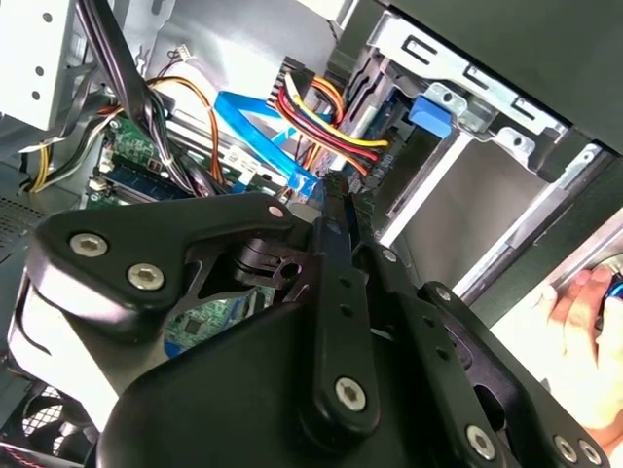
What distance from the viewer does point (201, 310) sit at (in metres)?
0.399

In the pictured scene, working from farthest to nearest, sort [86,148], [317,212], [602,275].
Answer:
1. [602,275]
2. [86,148]
3. [317,212]

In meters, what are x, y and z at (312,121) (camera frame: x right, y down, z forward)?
(0.001, -0.046, 0.161)

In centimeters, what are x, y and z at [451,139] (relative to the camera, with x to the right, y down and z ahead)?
(6.0, -3.9, 16.3)

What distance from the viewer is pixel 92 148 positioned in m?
0.317

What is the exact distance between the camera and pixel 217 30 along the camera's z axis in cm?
27.8

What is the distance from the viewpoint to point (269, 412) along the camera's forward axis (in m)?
0.063

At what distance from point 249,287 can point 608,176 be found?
5.55 inches

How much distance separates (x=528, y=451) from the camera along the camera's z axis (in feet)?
0.260

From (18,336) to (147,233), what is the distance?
0.032 metres

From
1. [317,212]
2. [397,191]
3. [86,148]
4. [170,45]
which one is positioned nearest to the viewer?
[317,212]

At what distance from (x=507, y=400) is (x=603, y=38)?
11.9 centimetres

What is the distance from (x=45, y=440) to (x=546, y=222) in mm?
382

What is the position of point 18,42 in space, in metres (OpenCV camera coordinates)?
(-0.107, -0.069, 0.140)

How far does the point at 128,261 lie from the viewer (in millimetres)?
73

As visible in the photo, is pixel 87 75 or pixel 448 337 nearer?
pixel 448 337

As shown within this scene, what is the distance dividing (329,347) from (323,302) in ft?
0.043

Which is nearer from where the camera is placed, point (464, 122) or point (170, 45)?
point (464, 122)

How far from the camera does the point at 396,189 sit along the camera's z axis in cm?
17.5

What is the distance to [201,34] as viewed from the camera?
280mm

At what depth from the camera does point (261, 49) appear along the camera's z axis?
0.284m

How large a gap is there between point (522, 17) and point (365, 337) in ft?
0.380

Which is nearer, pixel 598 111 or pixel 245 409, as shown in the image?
pixel 245 409
